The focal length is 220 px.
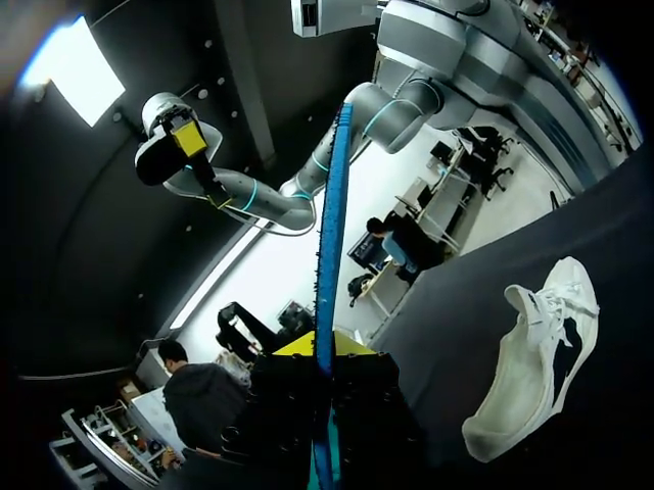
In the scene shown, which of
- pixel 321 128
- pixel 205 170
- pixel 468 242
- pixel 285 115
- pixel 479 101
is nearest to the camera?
pixel 205 170

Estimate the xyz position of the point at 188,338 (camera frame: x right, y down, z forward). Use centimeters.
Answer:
(-240.1, 155.0, 300.6)

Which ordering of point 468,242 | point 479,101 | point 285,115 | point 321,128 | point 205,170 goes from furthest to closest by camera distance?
1. point 321,128
2. point 285,115
3. point 468,242
4. point 479,101
5. point 205,170

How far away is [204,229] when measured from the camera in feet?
9.946

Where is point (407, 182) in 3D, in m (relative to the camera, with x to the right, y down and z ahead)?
(1.499, -1.247, 3.621)

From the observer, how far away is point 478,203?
2914 mm

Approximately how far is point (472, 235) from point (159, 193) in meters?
4.079

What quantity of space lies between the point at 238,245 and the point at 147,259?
1.493m

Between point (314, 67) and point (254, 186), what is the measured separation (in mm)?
3208

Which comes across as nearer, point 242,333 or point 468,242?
point 468,242

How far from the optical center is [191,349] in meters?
2.959

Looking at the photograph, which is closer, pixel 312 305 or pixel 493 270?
pixel 493 270

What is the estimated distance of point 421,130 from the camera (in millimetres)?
3934

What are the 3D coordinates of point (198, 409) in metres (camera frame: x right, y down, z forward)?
(-0.639, 0.807, 0.721)

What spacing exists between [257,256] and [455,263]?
10.014ft

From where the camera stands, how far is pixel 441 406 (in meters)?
0.271

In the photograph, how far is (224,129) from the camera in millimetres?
2205

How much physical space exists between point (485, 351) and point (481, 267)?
302mm

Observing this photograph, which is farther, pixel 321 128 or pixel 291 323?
pixel 321 128

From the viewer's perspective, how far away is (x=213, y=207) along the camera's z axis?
9.935ft

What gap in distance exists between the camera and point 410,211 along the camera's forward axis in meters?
3.187

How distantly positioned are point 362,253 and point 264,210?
8.938 feet

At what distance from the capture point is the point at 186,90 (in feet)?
4.440
